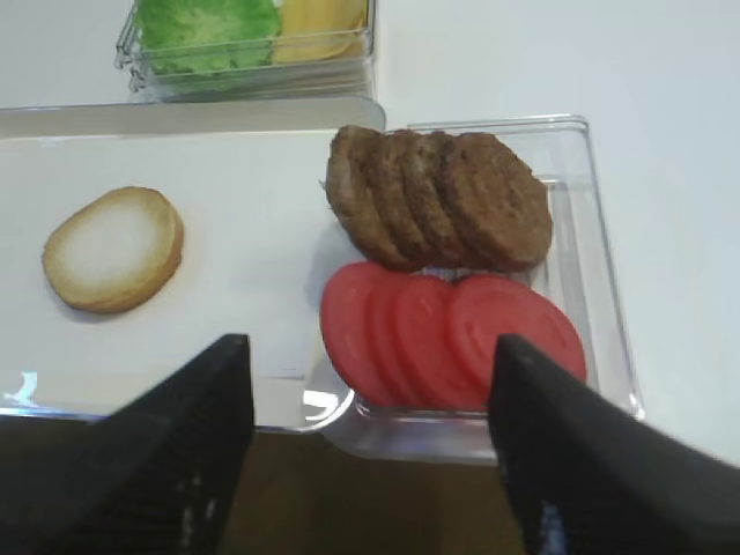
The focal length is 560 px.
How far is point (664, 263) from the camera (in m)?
0.35
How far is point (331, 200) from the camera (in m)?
0.30
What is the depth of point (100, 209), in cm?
41.0
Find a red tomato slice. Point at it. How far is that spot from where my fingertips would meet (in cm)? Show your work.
Where the fingertips would meet: pixel (371, 375), depth ~ 12.2 cm
Red tomato slice: pixel (420, 306), depth ~ 29.8 cm
Forward = object depth - fingertip depth = 29.8 - 12.2 = 17.6 cm
Right of the fingertips ~ 2.5 cm
Down from the fingertips ~ 0.0 cm
Distance = sqrt(forward**2 + right**2 + down**2) = sqrt(17.6**2 + 2.5**2 + 0.0**2) = 17.8 cm
